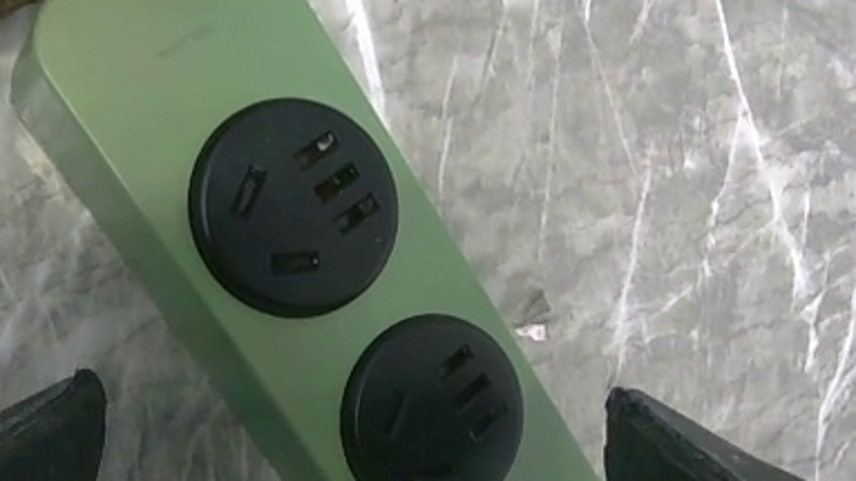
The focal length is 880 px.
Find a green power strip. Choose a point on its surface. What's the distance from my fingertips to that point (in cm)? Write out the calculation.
Where the fingertips would meet: pixel (351, 403), depth ≈ 14.9 cm
Green power strip: pixel (182, 86), depth ≈ 13.9 cm
Forward = object depth - fingertip depth = 13.9 - 14.9 = -1.0 cm
Right of the fingertips ≈ -2.6 cm
Down from the fingertips ≈ -5.1 cm
Total distance = sqrt(forward^2 + right^2 + down^2) = sqrt((-1.0)^2 + (-2.6)^2 + (-5.1)^2) = 5.8 cm
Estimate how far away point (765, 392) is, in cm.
23.7
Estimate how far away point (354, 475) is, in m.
0.150
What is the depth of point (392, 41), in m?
0.189
